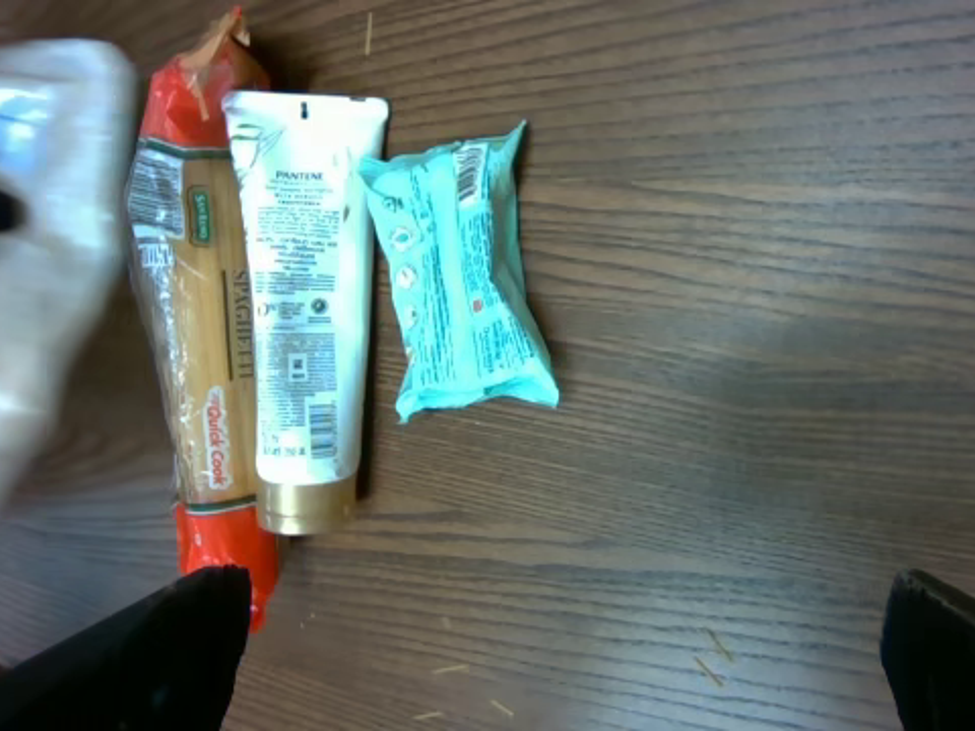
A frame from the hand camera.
Seen through the front of a slide of this image, which side holds the label near (212,413), left or right?
Answer:
Left.
Is it true that the label near (212,413) is anywhere but the right half of the image?
Answer:
Yes.
